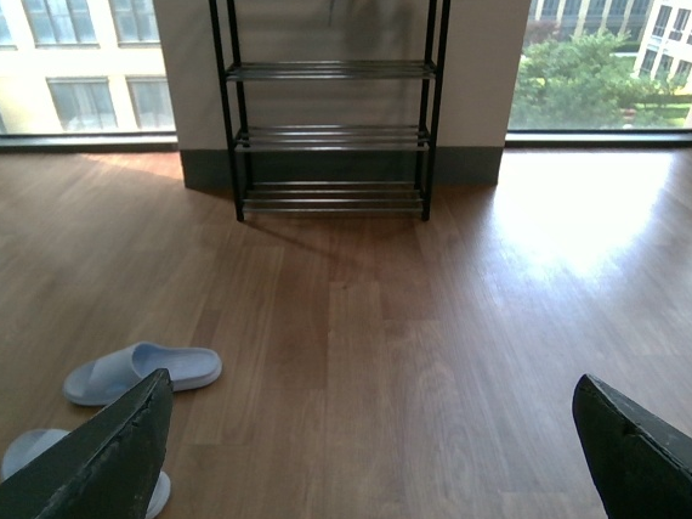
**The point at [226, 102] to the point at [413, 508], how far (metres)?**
1.003 metres

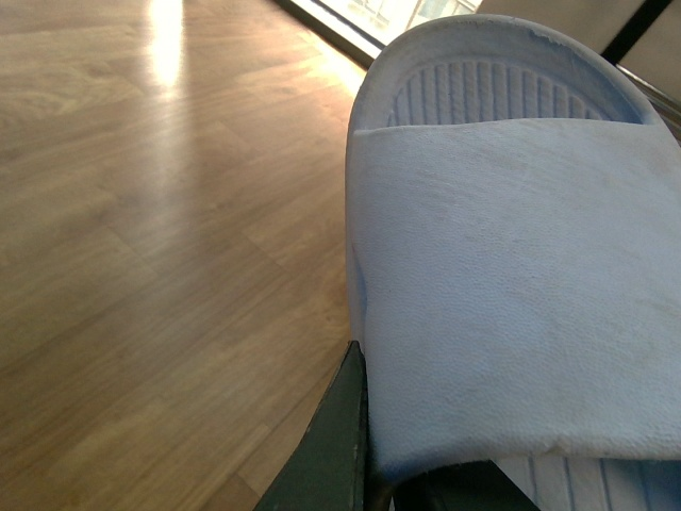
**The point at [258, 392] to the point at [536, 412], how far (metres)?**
0.526 metres

